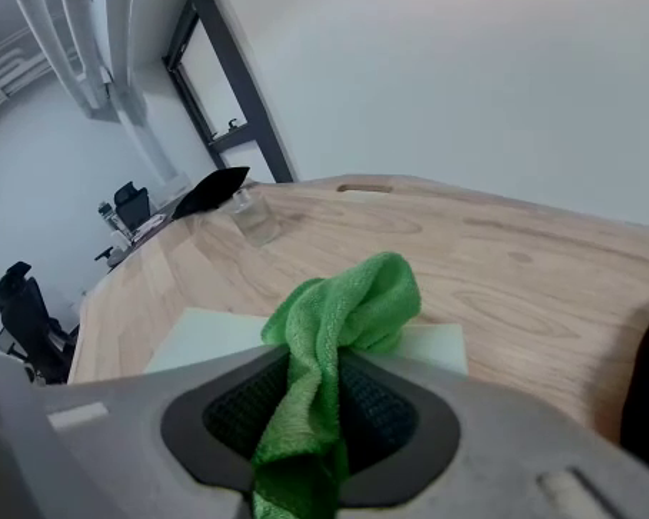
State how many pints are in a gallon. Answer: Eight pints
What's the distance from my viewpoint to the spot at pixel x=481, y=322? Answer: 15.7 centimeters.
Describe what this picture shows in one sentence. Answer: A gripper holds a crumpled green cloth over a pale wooden table with a clear glass container on it, in a white-walled room with black chairs in the background.
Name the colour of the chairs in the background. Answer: Black
